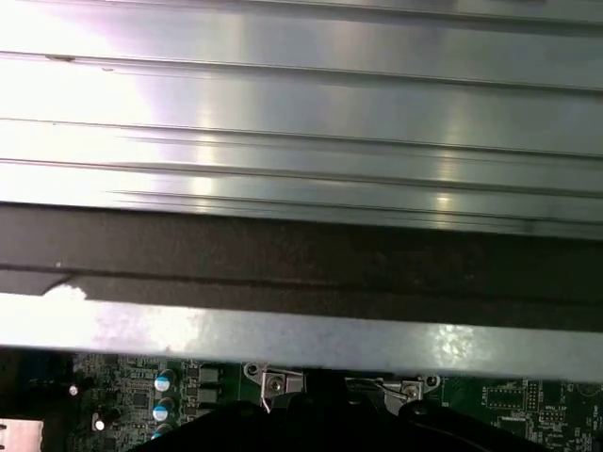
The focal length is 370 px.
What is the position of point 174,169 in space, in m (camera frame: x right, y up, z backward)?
(-0.073, 0.035, -0.215)

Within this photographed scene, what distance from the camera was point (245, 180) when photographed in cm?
21.6

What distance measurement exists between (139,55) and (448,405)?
0.836ft

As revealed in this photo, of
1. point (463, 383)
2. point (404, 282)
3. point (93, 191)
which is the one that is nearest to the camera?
point (404, 282)

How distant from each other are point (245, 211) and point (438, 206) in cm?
11.0

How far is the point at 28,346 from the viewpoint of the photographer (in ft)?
0.16

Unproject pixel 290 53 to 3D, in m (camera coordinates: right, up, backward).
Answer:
(-0.006, 0.099, -0.206)

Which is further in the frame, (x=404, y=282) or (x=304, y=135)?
(x=304, y=135)

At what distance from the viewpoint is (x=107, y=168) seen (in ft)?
0.71

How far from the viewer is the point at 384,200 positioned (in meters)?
0.21

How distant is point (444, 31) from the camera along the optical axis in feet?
0.67

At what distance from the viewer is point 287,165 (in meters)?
0.21

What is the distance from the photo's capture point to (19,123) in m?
0.21

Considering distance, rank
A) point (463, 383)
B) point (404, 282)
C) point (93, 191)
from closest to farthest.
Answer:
1. point (404, 282)
2. point (463, 383)
3. point (93, 191)

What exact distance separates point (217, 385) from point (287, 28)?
0.20m

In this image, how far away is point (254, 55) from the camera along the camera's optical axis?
0.679ft

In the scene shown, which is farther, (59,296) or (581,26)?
(581,26)

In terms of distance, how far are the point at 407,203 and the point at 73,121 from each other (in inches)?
7.73

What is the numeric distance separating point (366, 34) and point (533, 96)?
0.10 m

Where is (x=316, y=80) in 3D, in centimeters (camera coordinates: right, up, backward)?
(0.8, 8.4, -20.8)

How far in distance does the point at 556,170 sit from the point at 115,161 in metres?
0.25

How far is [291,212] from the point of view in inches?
8.56
